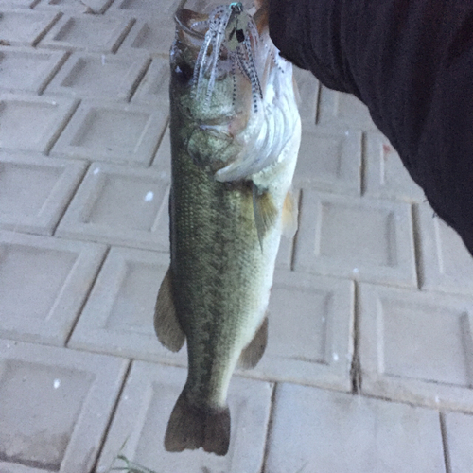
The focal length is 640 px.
Between the interlocking paving tile @ (356, 238) and the clear plastic lure @ (236, 46), the greater distance from the camera belongs to the interlocking paving tile.
The maximum extent of the interlocking paving tile @ (356, 238) is roughly 7in.
